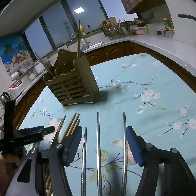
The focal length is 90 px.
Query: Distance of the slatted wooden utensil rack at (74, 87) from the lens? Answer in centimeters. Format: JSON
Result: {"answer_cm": 26.5}
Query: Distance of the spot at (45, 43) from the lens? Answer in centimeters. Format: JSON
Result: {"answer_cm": 167.2}
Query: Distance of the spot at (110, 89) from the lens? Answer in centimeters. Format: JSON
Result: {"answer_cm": 30.5}
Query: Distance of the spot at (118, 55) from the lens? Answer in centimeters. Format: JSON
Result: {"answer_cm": 116.5}
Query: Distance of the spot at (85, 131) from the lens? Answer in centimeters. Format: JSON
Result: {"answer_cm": 21.0}
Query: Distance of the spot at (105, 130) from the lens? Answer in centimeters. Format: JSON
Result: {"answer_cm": 19.3}
